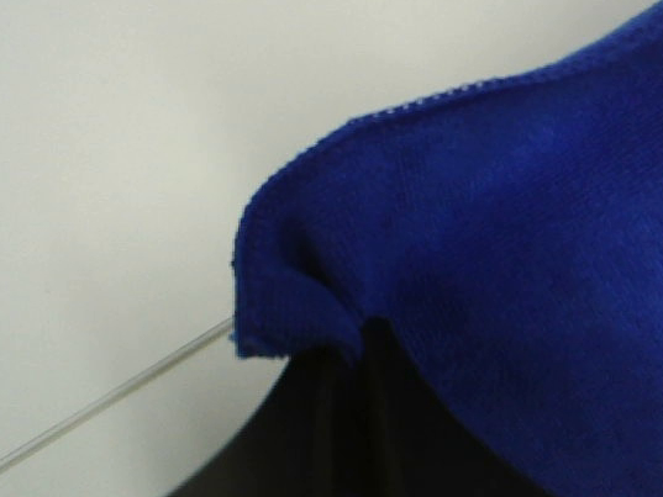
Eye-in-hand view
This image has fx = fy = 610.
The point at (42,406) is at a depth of 0.209 m.
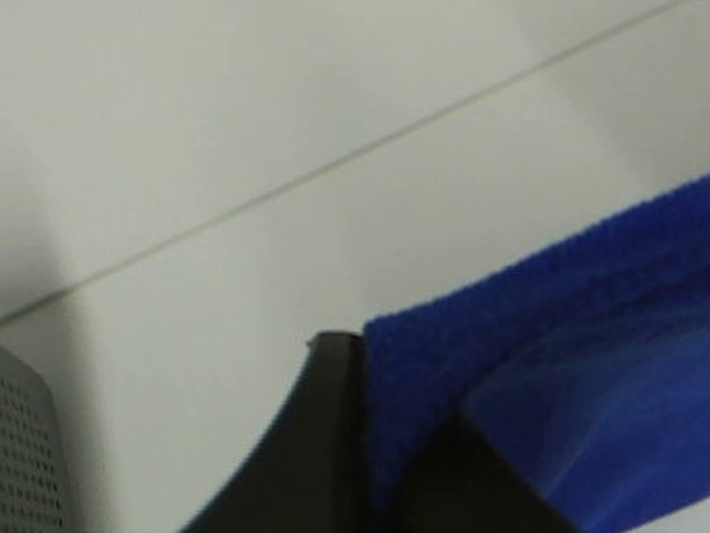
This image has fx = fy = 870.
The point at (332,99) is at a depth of 0.657 m.
